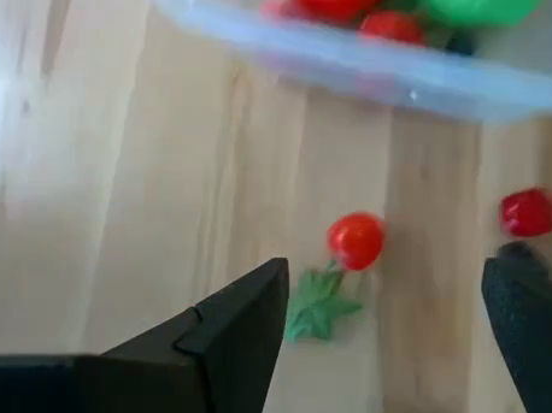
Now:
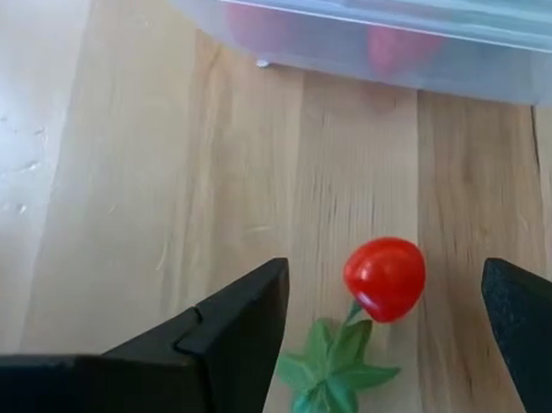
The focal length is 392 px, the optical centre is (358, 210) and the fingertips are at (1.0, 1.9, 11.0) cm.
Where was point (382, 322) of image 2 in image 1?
[352, 270]
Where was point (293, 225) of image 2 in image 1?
[294, 201]
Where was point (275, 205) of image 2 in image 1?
[281, 185]
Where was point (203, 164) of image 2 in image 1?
[228, 155]
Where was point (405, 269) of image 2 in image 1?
[370, 234]
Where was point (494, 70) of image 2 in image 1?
[449, 99]
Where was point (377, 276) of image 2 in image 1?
[350, 240]
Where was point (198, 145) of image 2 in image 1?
[225, 140]
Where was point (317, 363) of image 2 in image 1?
[305, 295]
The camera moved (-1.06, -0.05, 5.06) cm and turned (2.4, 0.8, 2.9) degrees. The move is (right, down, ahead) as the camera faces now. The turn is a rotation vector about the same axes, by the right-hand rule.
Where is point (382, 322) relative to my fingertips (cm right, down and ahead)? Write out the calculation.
Match in image 1: (352, 270)
Lens distortion: small
Corrected for the turn = (352, 270) rotated by (-2.4, -0.8, -2.9) degrees = (350, 287)
Parallax in y = 287 - 322 = -35 px
Pixels from centre = 287 - 210 = 77 px
Depth = (focal length * move down - pixels from centre * move ahead) / parallax = (392 * (-0.05) - 77 * 5.06) / (-35) = (-19.6 - 389.62) / (-35) = -409.22 / (-35) = 11.7 cm
Right of the camera = (x - centre x) * depth / focal length = (382 - 358) * 11.7 / 392 = 0.7 cm
Down from the camera = (y - centre y) * depth / focal length = (322 - 210) * 11.7 / 392 = 3.3 cm
From the fingertips = (right, down, depth) - fingertips = (0.7, 3.3, 11.7) - (1.0, 1.9, 11.0) = (-0.3, 1.4, 0.7) cm
Would closing now pinch that exact spot? maybe
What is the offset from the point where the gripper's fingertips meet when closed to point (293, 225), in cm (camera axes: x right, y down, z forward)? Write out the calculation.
Match in image 1: (294, 201)
Lens distortion: small
Corrected for the turn = (294, 201) rotated by (-2.4, -0.8, -2.9) degrees = (288, 221)
Parallax in x = 288 - 293 = -5 px, too small to triangulate
Estimated depth ≈ 13.9 cm
Right of the camera = (x - centre x) * depth / focal length = (293 - 358) * 13.9 / 392 = -2.3 cm
Down from the camera = (y - centre y) * depth / focal length = (225 - 210) * 13.9 / 392 = 0.5 cm
From the fingertips = (right, down, depth) - fingertips = (-2.3, 0.5, 13.9) - (1.0, 1.9, 11.0) = (-3.3, -1.4, 2.9) cm
Would closing now pinch that exact spot? no
